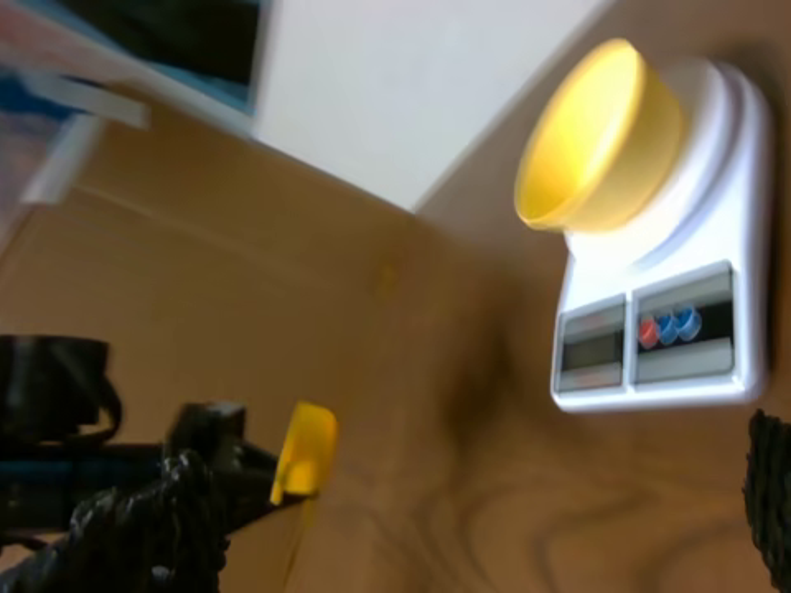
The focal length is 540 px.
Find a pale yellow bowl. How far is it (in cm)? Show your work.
Position in the image: (608, 155)
Edge pixels: (548, 228), (653, 70)
Apparent size = sqrt((653 - 548)**2 + (228 - 70)**2) = 190 px
True size ~ 9.8 cm
Distance from the camera = focal length * true size / apparent size = 540 * 9.8 / 190 = 27.9 cm
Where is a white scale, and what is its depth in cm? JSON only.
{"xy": [663, 298], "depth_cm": 28.8}
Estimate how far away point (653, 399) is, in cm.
27.7
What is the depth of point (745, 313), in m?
0.24
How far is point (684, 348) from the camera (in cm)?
26.5
